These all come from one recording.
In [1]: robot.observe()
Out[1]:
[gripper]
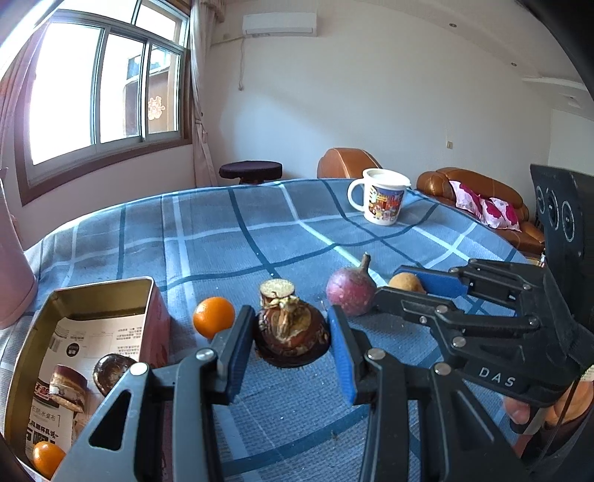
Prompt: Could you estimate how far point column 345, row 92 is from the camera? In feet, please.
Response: It's 6.2 feet away.

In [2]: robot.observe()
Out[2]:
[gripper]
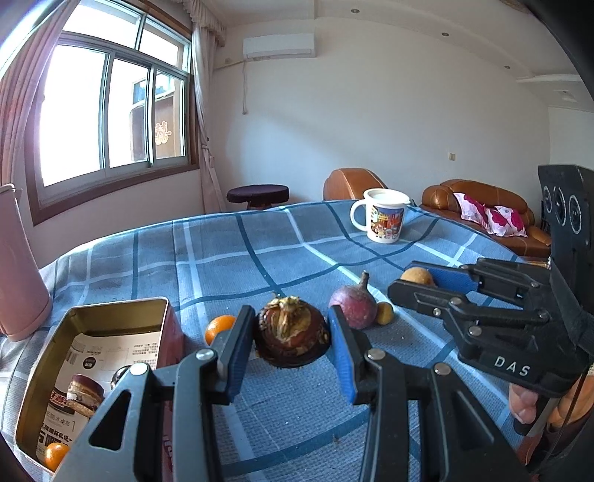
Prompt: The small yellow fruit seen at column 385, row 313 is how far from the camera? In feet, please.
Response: It's 0.7 feet away.

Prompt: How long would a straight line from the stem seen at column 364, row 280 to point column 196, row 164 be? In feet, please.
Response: 7.6 feet

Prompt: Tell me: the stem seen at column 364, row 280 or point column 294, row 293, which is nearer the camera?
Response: It looks like the stem seen at column 364, row 280 is nearer.

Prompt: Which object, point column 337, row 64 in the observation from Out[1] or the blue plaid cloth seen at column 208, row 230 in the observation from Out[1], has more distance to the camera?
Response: The more distant is point column 337, row 64 in the observation from Out[1].

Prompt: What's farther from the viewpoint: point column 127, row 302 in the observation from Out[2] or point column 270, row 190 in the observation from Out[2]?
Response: Point column 270, row 190 in the observation from Out[2] is further away.

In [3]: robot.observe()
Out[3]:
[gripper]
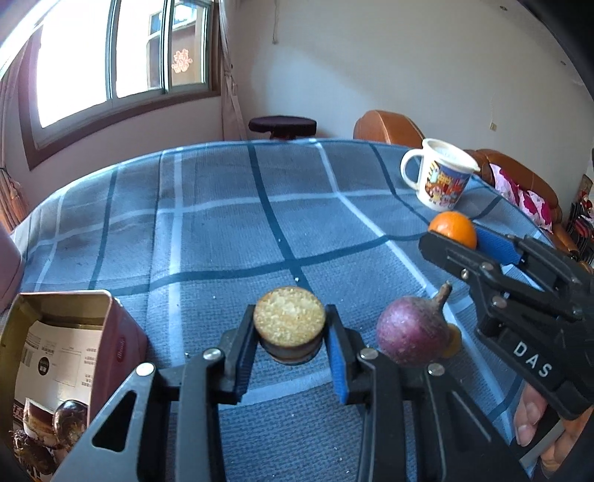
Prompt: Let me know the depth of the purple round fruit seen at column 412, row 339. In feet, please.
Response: Looks like 0.4 feet.

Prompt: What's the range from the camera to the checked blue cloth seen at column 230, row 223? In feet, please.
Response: 0.8 feet, roughly.

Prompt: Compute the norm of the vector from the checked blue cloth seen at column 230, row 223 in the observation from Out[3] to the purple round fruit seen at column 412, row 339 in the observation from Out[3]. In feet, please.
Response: Close to 0.7 feet.

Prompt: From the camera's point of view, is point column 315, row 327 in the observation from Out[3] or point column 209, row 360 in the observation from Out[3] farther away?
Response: That would be point column 315, row 327 in the observation from Out[3].

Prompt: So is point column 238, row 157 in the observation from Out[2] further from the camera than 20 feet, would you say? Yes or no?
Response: no

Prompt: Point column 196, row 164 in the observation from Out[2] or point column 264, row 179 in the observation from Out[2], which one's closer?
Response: Point column 196, row 164 in the observation from Out[2] sits closer.

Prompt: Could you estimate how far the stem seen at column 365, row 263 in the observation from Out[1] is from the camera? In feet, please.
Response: That's 0.7 feet.

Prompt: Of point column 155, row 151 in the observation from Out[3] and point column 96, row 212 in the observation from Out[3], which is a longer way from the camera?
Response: My answer is point column 155, row 151 in the observation from Out[3].

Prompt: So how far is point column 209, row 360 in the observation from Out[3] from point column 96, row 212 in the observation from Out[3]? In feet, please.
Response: Around 0.9 feet, point to point.

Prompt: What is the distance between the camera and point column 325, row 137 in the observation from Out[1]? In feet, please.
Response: 7.1 feet, roughly.

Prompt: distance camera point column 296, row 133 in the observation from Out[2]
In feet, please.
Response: I'd say 7.2 feet.

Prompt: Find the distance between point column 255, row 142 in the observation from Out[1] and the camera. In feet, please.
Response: 7.3 feet.

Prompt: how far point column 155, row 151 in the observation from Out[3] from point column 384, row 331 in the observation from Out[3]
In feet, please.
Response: Best guess: 5.2 feet.

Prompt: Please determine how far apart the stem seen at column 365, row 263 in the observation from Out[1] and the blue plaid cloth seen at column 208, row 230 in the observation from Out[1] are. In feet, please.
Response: Best guess: 0.8 feet.

